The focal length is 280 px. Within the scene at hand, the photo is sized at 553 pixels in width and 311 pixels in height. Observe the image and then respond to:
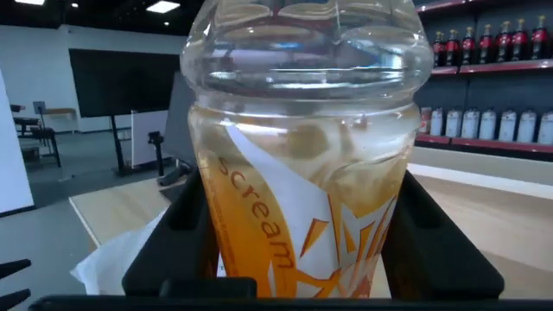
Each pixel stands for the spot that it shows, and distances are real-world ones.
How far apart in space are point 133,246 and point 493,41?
1.89 metres

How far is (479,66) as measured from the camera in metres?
1.48

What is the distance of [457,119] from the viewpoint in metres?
1.64

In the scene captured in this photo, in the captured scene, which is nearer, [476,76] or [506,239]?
[506,239]

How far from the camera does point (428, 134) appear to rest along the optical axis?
1.77 metres

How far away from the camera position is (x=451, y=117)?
5.422 feet

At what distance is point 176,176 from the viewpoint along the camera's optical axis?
3.229 ft

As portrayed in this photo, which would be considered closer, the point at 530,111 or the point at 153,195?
the point at 153,195

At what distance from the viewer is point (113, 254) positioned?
0.46 metres

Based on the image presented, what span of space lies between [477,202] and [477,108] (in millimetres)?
1527

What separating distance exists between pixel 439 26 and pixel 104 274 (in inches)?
78.15

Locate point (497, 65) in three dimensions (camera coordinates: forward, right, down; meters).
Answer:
(1.428, 1.159, -0.475)

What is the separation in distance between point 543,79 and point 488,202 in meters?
1.50

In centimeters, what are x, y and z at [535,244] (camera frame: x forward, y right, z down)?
(44.1, 41.8, 14.1)

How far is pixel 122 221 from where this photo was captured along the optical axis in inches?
27.73

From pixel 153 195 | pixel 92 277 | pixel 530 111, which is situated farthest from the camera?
pixel 530 111

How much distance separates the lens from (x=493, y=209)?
47.5 cm

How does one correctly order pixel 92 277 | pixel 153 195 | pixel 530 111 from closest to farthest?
pixel 92 277 < pixel 153 195 < pixel 530 111

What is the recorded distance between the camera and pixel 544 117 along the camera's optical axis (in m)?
1.40

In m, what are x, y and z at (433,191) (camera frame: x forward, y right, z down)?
(0.546, 0.312, 0.069)

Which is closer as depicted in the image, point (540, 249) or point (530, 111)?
point (540, 249)

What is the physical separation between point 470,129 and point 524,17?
1.958ft

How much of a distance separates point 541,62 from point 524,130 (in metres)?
0.34
